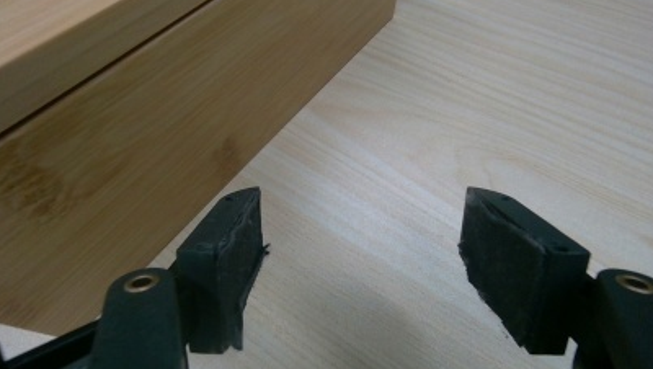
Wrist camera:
Q: Depth to pixel column 549, row 183, please.
A: 15.8 cm
Q: What is the depth value of pixel column 384, row 133?
A: 17.3 cm
Q: Can you measure pixel column 490, row 8 to pixel column 234, row 131?
A: 19.2 cm
Q: Identify the one closer to the camera: pixel column 234, row 131 or pixel column 603, row 48.
A: Pixel column 234, row 131
Q: Length of the straight line joining pixel column 549, row 183 and pixel column 361, row 64?
A: 11.3 cm
